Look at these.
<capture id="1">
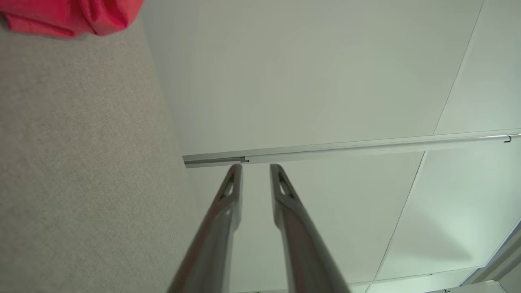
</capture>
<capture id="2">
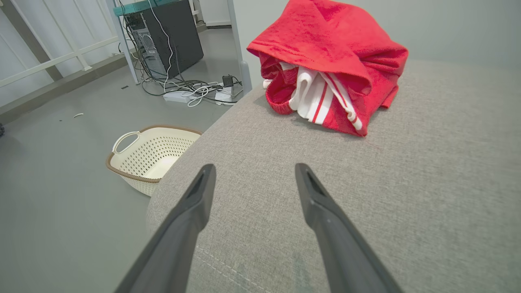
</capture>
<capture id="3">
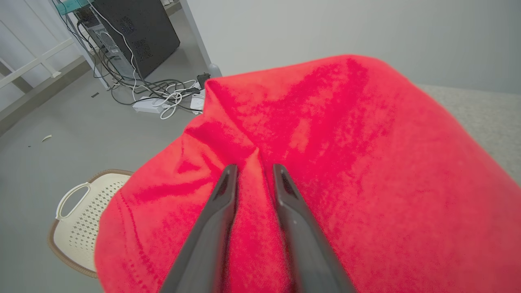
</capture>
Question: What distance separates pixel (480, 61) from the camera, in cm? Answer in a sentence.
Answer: Its depth is about 36.1 cm.

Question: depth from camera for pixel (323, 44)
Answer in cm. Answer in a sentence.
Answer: The camera is 45.7 cm from pixel (323, 44).

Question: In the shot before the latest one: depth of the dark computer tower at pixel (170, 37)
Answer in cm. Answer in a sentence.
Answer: I'd estimate 151.3 cm.

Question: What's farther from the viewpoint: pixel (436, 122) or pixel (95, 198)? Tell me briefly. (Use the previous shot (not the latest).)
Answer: pixel (95, 198)

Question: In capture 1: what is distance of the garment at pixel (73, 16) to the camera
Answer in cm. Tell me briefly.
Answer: Close to 13.8 cm.

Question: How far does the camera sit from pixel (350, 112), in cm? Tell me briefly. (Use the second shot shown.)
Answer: Roughly 20.3 cm.

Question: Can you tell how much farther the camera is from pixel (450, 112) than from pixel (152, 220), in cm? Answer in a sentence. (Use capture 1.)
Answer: That's about 43.9 cm.

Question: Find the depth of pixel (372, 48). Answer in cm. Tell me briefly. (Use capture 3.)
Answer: About 41.4 cm from the camera.

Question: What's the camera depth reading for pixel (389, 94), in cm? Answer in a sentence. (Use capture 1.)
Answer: It's roughly 67.6 cm from the lens.

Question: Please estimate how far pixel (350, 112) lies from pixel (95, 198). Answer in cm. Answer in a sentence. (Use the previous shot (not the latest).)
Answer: I'd say 96.4 cm.

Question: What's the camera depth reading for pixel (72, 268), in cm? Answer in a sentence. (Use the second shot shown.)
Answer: It's roughly 56.1 cm from the lens.

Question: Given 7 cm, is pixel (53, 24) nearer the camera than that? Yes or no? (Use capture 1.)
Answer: no

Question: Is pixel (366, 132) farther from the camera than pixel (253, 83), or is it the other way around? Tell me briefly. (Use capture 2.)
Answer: Pixel (253, 83).

